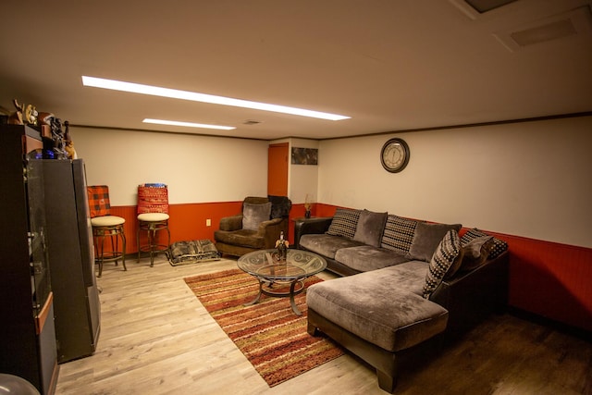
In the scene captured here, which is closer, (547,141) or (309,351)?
(309,351)

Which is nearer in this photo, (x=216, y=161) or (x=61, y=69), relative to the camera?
(x=61, y=69)

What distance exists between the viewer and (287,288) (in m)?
3.72

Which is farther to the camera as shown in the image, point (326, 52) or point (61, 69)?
point (61, 69)

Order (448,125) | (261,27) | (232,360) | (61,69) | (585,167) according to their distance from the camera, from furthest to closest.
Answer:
(448,125)
(585,167)
(232,360)
(61,69)
(261,27)

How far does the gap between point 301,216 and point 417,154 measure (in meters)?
2.56

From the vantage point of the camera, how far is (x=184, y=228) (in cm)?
529

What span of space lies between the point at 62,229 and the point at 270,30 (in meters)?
2.14

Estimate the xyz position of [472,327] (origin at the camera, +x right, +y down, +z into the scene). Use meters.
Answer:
(1.65, 1.22, 2.79)

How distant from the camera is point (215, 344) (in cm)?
256

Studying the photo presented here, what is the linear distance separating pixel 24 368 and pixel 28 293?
442mm

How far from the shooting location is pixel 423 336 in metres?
2.13

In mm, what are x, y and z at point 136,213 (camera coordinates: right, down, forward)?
(-2622, 258, 4875)

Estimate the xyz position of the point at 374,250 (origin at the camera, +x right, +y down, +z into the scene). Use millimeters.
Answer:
(1029, 694, 3904)

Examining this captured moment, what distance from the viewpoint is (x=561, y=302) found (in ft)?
9.70

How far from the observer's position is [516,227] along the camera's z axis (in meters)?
3.25

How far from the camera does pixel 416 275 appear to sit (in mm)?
3016

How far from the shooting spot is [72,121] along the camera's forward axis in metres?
4.04

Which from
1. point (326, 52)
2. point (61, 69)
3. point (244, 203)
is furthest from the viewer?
point (244, 203)

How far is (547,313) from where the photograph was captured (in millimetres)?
3051

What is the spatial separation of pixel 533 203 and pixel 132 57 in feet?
12.4

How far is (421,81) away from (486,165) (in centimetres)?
214

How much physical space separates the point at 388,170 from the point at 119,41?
153 inches
